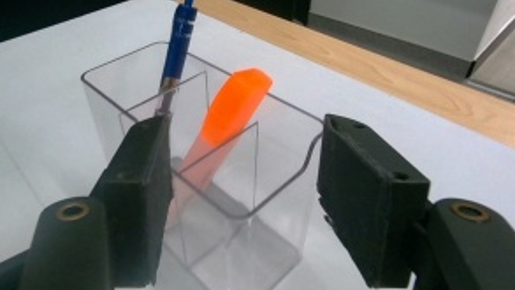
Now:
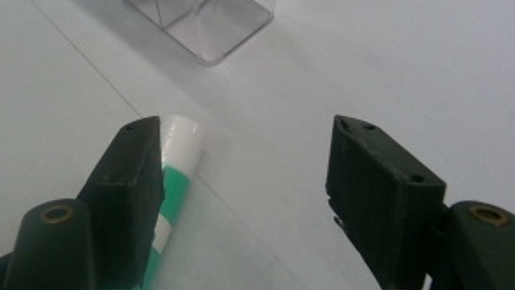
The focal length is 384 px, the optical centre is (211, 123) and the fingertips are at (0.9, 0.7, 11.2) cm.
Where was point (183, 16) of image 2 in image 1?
[209, 252]
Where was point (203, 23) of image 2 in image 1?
[231, 264]
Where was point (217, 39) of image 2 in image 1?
[246, 284]
